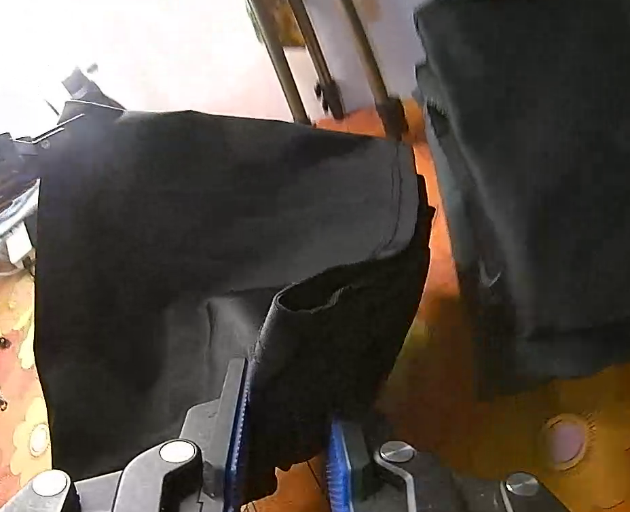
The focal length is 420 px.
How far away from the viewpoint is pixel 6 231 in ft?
1.699

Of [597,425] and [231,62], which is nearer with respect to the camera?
[597,425]

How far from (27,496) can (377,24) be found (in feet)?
1.487

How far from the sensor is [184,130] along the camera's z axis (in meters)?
0.207

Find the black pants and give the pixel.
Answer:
(223, 244)

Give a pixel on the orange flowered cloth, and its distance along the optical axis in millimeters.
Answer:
(617,448), 169 millimeters

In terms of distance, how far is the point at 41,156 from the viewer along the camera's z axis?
7.14 inches

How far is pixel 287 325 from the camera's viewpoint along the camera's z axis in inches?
3.84

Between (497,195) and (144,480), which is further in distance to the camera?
(497,195)

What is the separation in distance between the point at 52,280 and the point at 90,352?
0.045m

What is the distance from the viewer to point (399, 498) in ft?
0.220

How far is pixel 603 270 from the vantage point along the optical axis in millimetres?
136

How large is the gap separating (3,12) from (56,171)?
378 millimetres

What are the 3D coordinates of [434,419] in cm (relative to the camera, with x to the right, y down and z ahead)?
(7.0, 9.3, 22.3)

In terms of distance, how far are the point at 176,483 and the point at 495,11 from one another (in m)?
0.297

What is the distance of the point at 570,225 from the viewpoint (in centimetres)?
15.1

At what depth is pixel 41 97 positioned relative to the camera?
1.451 feet

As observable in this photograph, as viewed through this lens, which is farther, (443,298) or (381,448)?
(443,298)

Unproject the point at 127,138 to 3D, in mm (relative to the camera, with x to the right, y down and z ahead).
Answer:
(-99, -64, 203)
